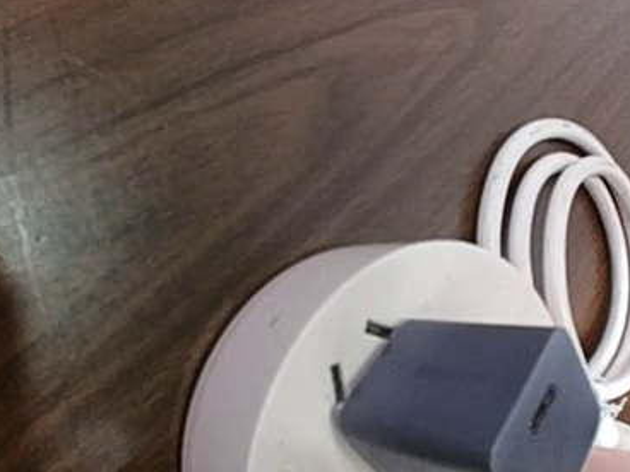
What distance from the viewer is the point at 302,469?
0.309 ft

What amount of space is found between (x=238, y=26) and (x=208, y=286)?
2.38 inches

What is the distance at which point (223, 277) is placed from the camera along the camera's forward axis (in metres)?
0.122

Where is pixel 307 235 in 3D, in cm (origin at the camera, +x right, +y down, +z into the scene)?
(-0.2, 0.0, 13.5)

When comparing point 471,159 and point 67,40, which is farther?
point 471,159

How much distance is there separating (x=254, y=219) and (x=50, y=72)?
0.178ft

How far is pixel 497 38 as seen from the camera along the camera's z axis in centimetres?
18.6

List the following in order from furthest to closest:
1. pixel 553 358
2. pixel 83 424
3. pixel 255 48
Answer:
pixel 255 48
pixel 83 424
pixel 553 358

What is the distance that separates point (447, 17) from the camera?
17.1 cm

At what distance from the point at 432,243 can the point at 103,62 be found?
7.7 cm

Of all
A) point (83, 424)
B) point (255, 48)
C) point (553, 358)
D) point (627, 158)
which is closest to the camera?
point (553, 358)

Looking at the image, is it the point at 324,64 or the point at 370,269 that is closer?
the point at 370,269

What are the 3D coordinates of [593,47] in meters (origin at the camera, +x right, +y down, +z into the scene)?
(0.125, -0.085, 0.229)

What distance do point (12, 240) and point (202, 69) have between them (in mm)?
55

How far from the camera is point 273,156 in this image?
0.432 feet

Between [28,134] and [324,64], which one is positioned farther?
[324,64]

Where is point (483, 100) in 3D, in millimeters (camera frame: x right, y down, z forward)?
(54, -44, 177)

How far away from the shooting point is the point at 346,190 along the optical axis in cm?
14.3

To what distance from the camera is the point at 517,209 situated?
172 mm

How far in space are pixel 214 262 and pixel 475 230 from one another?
0.084m

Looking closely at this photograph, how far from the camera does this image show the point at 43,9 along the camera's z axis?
103 millimetres

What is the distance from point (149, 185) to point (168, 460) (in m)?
0.057

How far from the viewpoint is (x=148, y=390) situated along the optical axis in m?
0.110
